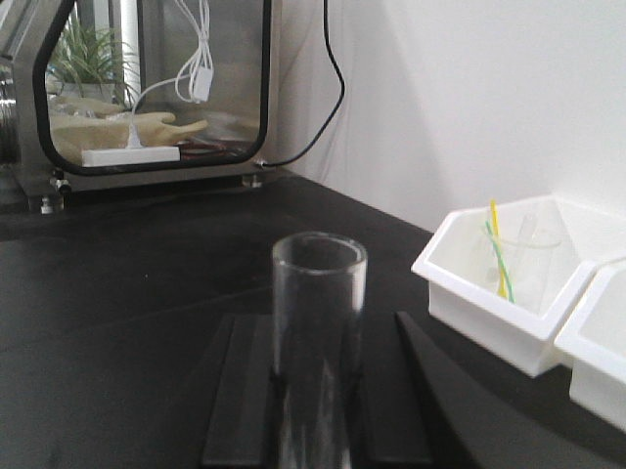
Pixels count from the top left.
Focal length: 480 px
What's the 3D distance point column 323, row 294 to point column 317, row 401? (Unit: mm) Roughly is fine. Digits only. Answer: 21
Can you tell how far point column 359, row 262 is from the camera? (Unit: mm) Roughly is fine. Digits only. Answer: 101
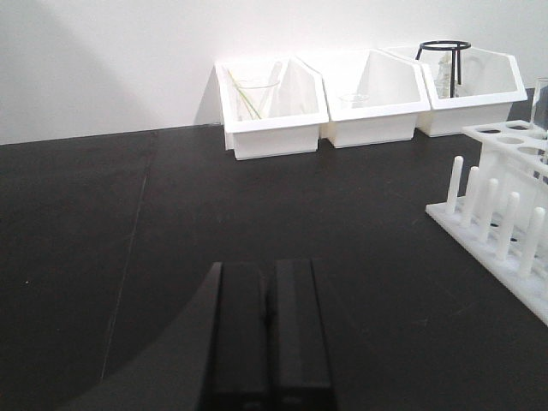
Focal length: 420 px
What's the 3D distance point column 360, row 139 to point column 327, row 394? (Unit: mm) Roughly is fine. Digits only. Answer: 625
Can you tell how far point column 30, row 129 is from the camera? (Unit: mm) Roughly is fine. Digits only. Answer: 785
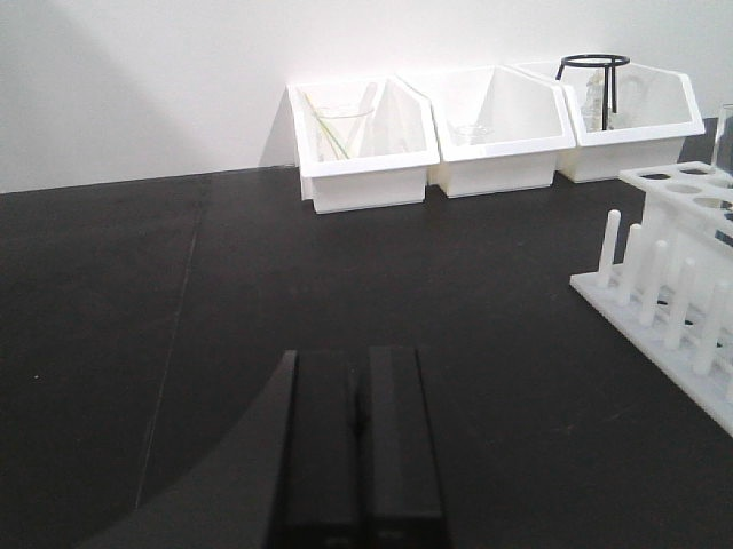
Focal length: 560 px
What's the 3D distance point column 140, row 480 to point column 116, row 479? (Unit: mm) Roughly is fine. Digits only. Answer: 15
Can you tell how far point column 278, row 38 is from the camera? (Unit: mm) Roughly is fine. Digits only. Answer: 760
